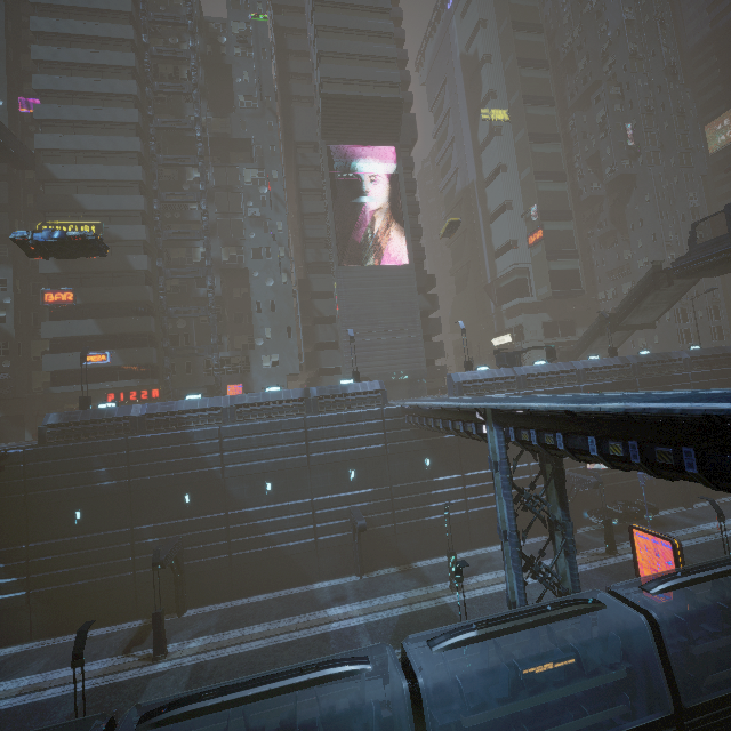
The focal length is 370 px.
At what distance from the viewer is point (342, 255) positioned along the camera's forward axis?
198 ft

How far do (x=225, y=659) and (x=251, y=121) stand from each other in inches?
1931

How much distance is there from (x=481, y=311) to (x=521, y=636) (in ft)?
182

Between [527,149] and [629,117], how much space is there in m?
18.1

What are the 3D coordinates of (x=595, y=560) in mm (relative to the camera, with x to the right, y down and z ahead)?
(15988, 13528, 25391)

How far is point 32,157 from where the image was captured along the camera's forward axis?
34.6 meters

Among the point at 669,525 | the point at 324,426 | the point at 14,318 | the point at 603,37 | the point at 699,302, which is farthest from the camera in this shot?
the point at 603,37

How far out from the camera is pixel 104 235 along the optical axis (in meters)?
34.6

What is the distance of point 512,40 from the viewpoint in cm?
5497

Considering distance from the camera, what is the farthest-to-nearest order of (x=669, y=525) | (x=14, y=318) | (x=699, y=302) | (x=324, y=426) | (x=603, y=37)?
1. (x=603, y=37)
2. (x=699, y=302)
3. (x=14, y=318)
4. (x=669, y=525)
5. (x=324, y=426)

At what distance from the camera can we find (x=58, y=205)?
112ft

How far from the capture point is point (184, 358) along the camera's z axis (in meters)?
37.8

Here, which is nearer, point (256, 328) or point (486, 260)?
point (256, 328)

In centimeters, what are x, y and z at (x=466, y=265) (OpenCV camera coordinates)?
(1922, -1900, 6950)

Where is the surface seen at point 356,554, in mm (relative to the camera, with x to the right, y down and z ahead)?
(-625, 13786, 26656)

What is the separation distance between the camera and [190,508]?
25297 mm

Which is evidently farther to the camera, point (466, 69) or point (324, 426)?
point (466, 69)

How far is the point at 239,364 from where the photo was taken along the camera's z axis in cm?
3966

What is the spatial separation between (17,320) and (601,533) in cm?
5494

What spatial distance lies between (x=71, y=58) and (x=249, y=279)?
1036 inches

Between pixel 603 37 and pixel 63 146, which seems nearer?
pixel 63 146

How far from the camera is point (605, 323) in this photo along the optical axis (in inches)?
1455

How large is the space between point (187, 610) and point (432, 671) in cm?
1699
